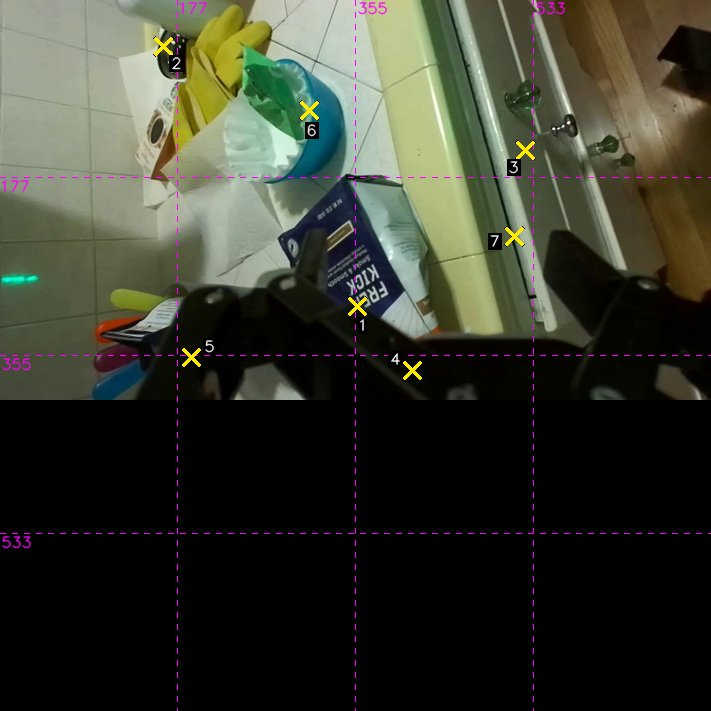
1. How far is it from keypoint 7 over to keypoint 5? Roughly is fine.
36 cm.
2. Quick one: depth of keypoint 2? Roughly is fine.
56 cm.
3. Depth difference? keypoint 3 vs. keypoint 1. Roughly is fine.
34 cm.
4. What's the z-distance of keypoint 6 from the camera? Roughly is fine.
36 cm.
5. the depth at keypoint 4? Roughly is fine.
7 cm.
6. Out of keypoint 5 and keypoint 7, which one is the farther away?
Keypoint 7.
